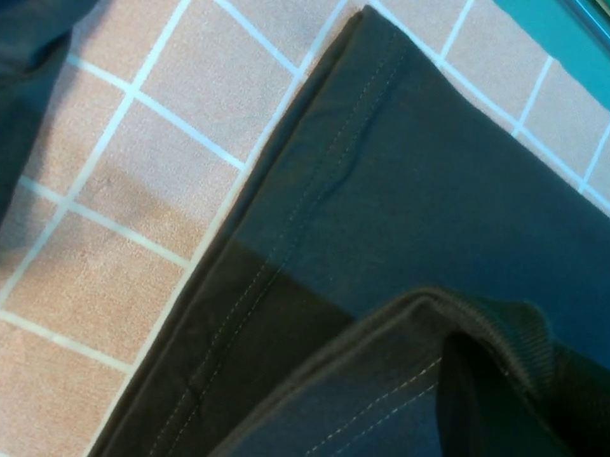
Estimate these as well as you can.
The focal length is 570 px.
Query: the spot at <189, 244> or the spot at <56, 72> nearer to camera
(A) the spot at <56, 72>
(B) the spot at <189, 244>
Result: (A)
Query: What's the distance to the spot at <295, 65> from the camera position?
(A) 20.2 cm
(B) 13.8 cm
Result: (A)
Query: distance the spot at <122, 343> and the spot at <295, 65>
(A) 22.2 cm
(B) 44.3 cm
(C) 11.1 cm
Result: (C)
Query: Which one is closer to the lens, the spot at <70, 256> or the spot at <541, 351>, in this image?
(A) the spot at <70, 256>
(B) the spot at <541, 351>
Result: (B)
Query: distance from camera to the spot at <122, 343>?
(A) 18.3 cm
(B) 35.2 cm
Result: (A)
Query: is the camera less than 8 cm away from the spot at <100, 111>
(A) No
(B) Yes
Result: (A)
